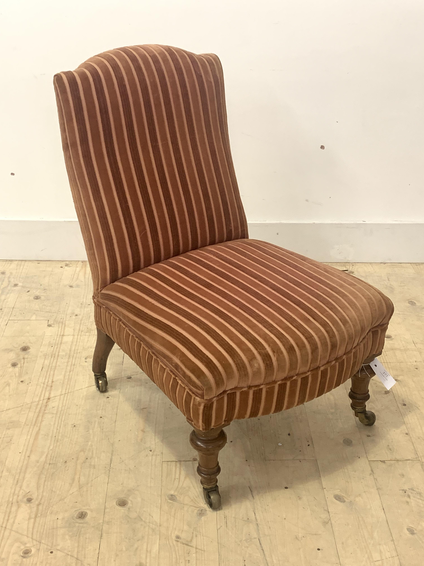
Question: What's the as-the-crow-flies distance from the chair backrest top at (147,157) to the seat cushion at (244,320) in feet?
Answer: roughly 1.7 ft

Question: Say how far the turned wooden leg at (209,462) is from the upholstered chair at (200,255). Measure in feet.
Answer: roughly 1.7 ft

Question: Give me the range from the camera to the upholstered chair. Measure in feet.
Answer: roughly 7.2 ft

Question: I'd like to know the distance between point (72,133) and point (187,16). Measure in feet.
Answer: roughly 2.7 ft

